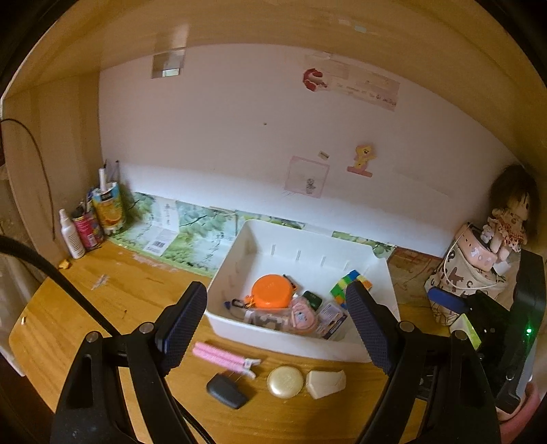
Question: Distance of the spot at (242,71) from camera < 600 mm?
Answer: Yes

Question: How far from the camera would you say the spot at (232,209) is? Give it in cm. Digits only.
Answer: 44.4

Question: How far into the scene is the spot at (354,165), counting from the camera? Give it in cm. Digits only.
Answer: 35.1

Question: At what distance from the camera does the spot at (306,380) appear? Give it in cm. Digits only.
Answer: 26.6

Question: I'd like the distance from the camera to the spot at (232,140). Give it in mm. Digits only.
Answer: 363

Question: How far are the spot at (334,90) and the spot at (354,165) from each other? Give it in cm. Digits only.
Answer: 14.0

